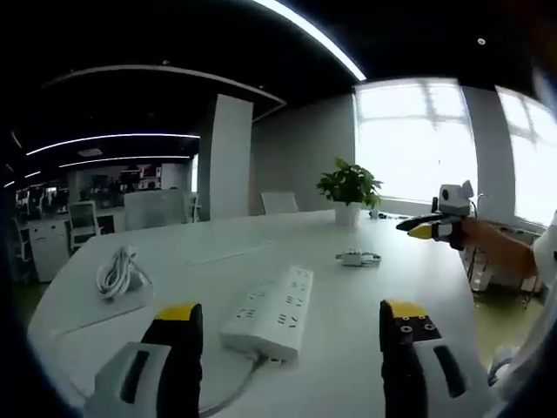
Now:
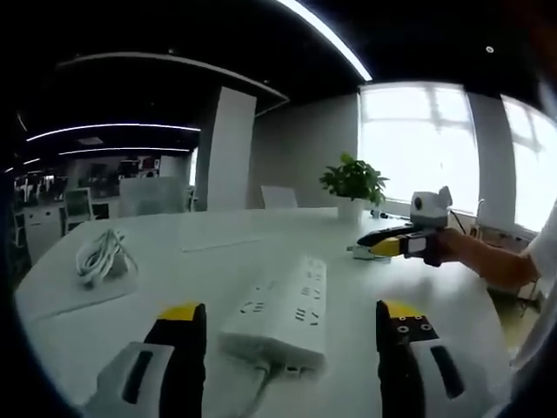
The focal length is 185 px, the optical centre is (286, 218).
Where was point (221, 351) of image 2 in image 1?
[223, 347]
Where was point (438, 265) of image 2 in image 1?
moved
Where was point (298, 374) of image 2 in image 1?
[279, 364]
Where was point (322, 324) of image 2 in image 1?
[300, 326]
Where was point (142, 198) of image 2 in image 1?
[146, 211]
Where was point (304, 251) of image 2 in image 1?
[297, 260]
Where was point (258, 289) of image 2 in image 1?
[252, 298]
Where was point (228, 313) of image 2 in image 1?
[227, 318]
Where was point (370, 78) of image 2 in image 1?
[364, 78]
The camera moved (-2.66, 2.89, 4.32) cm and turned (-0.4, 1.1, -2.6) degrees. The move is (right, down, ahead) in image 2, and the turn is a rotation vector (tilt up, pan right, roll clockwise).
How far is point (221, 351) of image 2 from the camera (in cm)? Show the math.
Match in image 1: (223, 347)
Lens distortion: too large to triangulate
Depth ≈ 12.4 cm
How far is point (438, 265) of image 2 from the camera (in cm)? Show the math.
Match in image 1: it moved, so can't triangulate
Depth ≈ 24.5 cm
